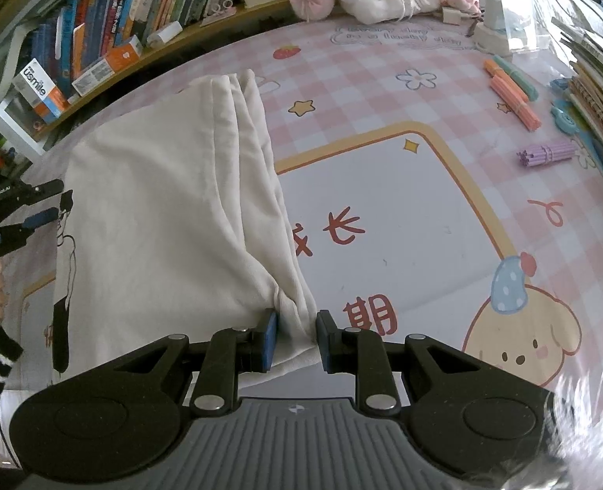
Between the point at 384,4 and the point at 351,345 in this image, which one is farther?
the point at 384,4

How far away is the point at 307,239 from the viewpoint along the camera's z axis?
7.51 inches

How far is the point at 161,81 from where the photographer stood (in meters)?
0.369

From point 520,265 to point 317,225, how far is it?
0.141 metres

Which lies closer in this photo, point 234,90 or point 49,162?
point 234,90

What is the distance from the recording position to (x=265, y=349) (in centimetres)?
9.0

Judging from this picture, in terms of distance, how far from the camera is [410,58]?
266mm

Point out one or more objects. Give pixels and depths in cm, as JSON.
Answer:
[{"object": "cream shirt", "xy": [167, 207], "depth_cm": 18.8}]

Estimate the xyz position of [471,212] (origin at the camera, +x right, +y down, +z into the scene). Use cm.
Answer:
(11.6, -2.2, 17.4)

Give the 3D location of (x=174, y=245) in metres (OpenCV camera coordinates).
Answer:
(-0.081, 0.000, 0.175)

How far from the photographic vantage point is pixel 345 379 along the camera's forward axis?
0.468 ft

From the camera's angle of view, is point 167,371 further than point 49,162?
No

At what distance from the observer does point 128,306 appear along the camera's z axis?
164mm

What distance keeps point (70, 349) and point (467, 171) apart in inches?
12.91

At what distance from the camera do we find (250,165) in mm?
188

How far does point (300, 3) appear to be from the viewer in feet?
1.079

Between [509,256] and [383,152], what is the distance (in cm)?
12.1

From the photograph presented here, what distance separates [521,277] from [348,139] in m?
0.166
